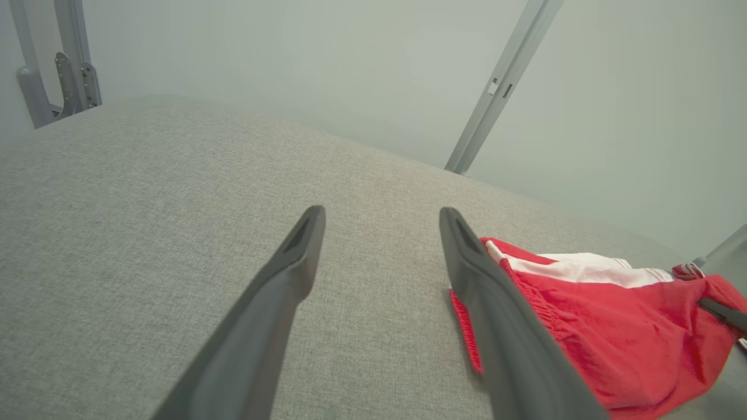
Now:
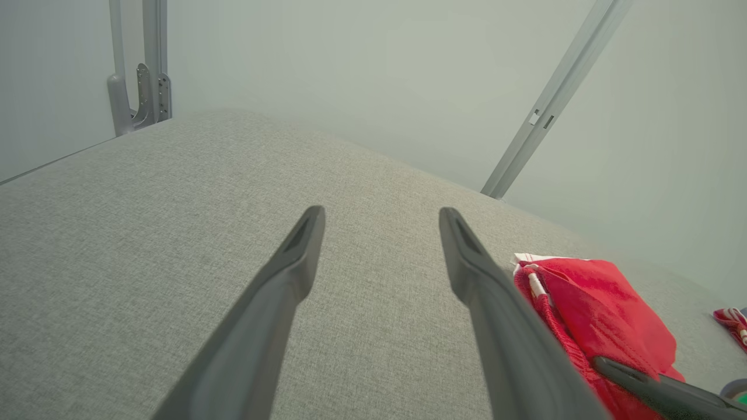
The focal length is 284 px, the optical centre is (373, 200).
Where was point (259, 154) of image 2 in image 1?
[184, 144]
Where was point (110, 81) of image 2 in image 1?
[20, 74]
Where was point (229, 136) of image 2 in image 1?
[148, 126]
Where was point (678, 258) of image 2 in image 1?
[635, 217]
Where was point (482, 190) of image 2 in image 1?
[446, 165]
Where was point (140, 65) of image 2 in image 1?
[58, 55]
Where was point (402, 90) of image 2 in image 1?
[355, 65]
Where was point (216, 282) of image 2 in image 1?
[119, 302]
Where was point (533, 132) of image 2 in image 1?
[492, 101]
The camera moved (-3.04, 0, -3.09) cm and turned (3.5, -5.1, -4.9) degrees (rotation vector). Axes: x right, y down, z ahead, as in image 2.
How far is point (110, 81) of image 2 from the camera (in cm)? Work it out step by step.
Same point in image 1: (20, 74)
Lens distortion: too large to triangulate
Depth ~ 66.7 cm
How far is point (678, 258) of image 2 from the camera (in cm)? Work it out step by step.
Same point in image 1: (635, 217)
Lens distortion: too large to triangulate
Depth ~ 83.5 cm
